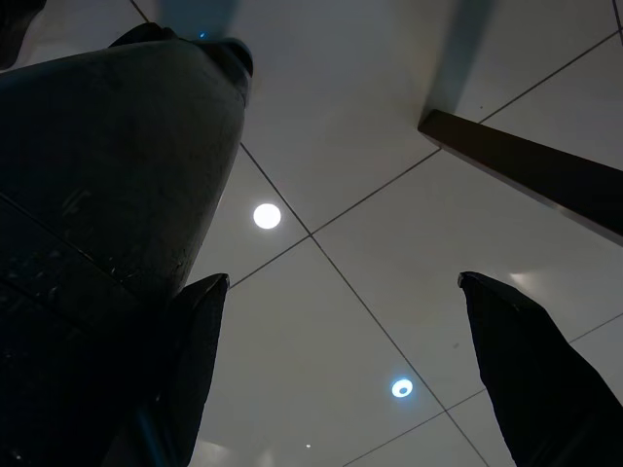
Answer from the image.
what depth is pixel (436, 422) at
Maybe 872 mm.
please estimate depth for pixel (95, 236)
Somewhere near 80 mm.
Range to pixel (86, 239)?
79 mm or so.
Tell me the distance between pixel (492, 378) and pixel (95, 236).
My estimate is 95 mm.
Check which of pixel (364, 436) and pixel (492, 378) is farther from the camera.
Pixel (364, 436) is the more distant one.
What's the 3D distance pixel (364, 436) to pixel (251, 282)?
470 mm or so.
